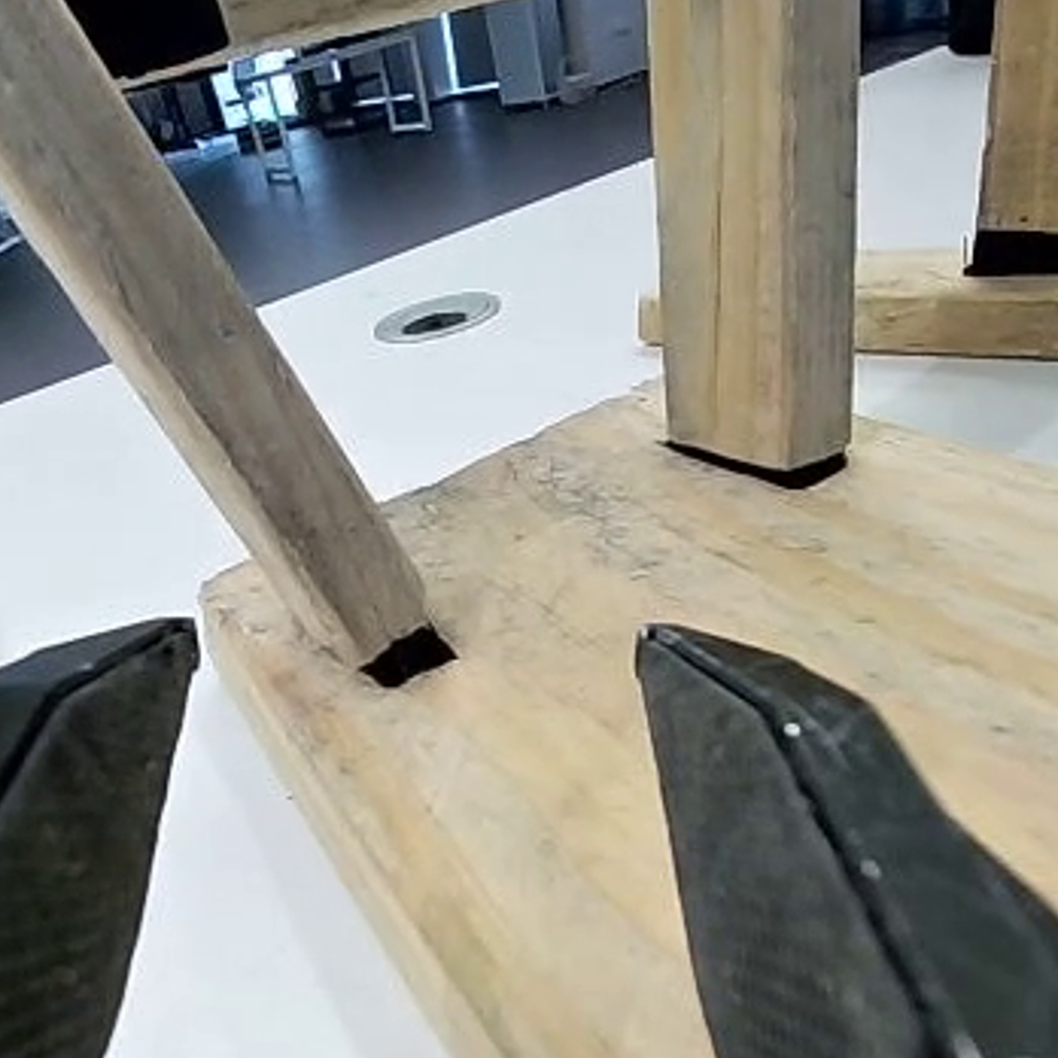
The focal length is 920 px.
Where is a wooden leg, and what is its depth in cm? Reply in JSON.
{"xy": [752, 22], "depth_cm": 16.4}
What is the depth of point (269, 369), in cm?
13.9
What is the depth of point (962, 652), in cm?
14.1
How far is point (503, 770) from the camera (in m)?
0.14
